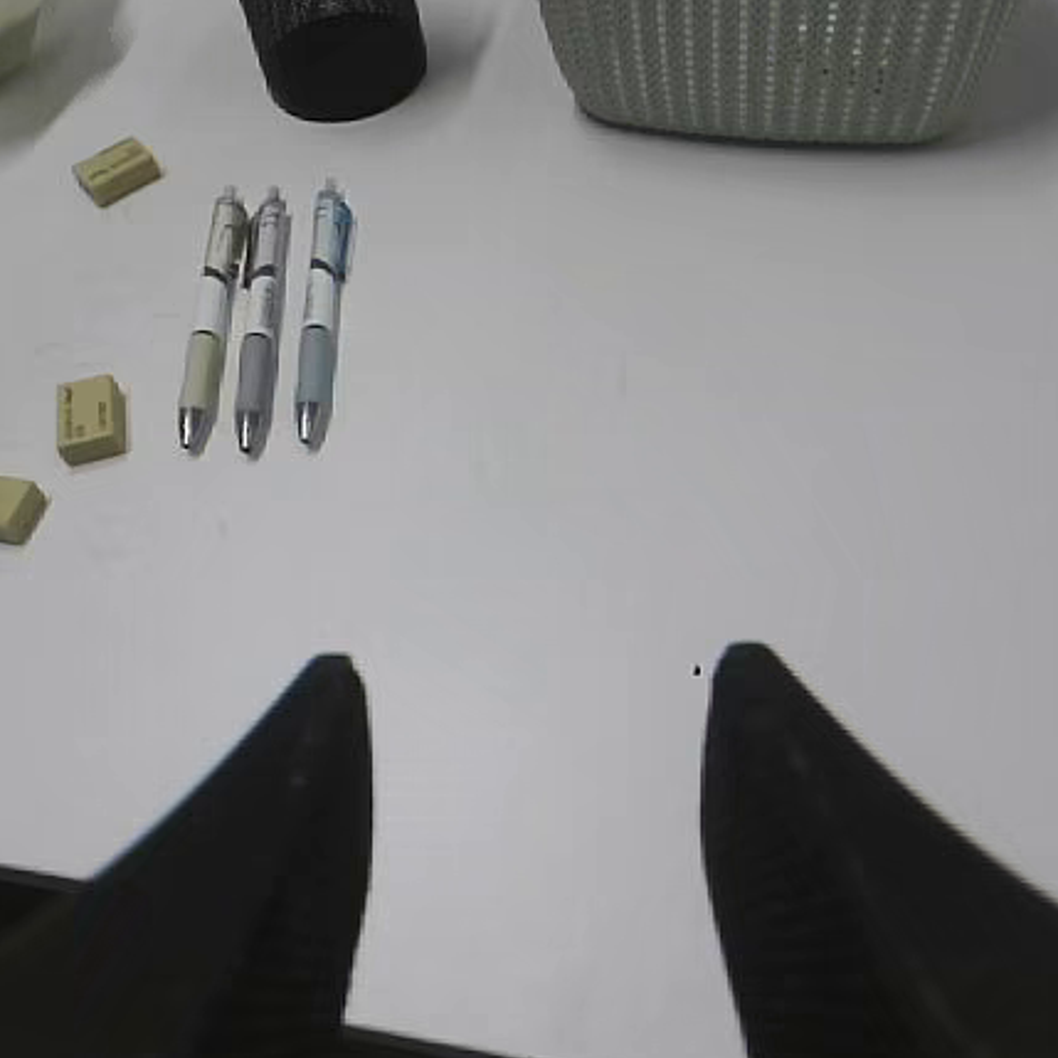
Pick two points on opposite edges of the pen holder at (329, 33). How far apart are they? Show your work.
Actual size ≈ 7.5 cm
Opposite edges: (252, 35), (422, 35)
Size in pixels = 422 - 252 = 170 px
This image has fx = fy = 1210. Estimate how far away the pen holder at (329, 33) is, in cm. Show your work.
Distance = focal length * actual size / size in pixels = 1210 * 7.5 / 170 = 53.4 cm
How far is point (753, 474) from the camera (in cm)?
40.7
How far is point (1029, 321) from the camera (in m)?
0.435
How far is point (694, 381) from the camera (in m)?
0.434
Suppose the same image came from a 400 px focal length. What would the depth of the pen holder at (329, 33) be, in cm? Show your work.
Distance = focal length * actual size / size in pixels = 400 * 7.5 / 170 = 17.6 cm
